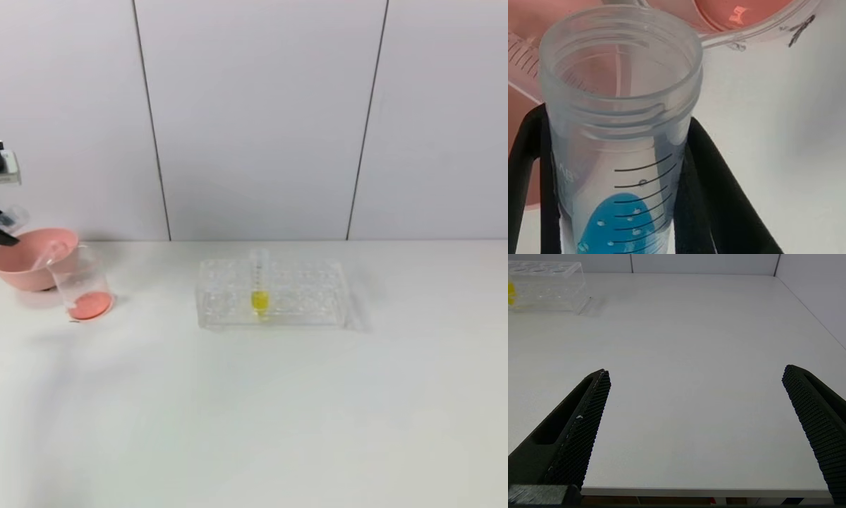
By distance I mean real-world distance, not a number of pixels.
Between point (608, 162) and point (609, 241), the distance is 2.4 centimetres.
Seen from the camera, point (747, 147) lies at a depth of 29.0 centimetres.
The distance between the lens and point (609, 241) is 11.2 centimetres.
When point (704, 19) and point (608, 162) are compared by camera distance, the farther is point (704, 19).
The vector from point (735, 167) to point (704, 19) has a length of 9.1 centimetres.
The range from the camera to point (735, 167) is 29.4 centimetres.
Relative to the camera, point (601, 134) sits at a depth of 9.5 centimetres.
Looking through the camera, point (739, 168) is about 29.4 centimetres away.
